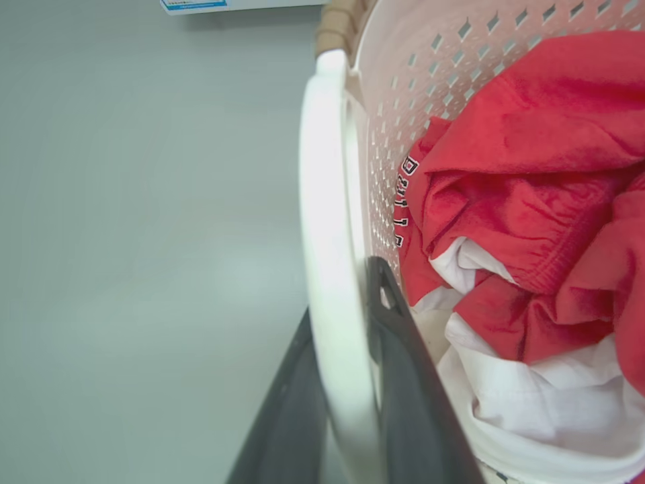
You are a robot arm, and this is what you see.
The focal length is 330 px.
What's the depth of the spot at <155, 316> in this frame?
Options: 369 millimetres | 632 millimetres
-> 369 millimetres
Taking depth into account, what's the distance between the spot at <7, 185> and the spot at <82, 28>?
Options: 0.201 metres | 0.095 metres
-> 0.201 metres
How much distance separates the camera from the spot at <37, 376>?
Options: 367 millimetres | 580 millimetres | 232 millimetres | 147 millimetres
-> 367 millimetres
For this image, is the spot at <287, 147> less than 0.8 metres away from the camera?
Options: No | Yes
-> Yes
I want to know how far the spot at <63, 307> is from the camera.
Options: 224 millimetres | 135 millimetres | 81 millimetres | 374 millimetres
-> 374 millimetres
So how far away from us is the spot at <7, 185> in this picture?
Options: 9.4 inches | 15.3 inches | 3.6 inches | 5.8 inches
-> 15.3 inches
